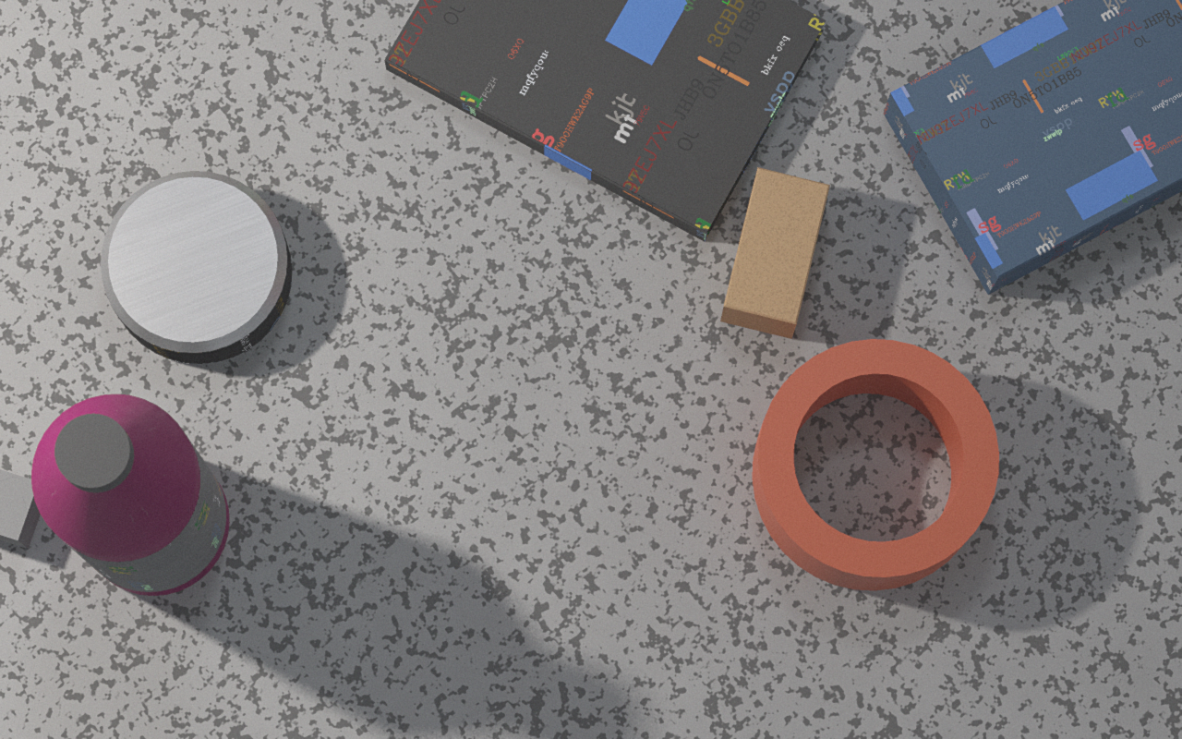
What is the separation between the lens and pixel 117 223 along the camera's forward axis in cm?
145.4

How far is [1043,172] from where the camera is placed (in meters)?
1.459

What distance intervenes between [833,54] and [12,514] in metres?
0.438

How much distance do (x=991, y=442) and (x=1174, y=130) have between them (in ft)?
0.564

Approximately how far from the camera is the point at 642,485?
146.8 cm

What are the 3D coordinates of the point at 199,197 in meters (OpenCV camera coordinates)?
(-0.178, -0.079, 1.457)

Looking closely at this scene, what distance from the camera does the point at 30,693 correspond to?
144.8cm

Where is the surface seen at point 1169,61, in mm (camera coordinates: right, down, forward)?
(266, -142, 1470)

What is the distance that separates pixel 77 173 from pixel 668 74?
280mm

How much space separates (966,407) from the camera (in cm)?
142.7

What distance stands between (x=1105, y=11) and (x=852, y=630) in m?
0.308

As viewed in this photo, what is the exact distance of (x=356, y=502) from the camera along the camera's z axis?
146.6 cm

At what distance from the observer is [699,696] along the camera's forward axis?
1.449 metres

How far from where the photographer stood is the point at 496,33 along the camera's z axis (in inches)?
58.72
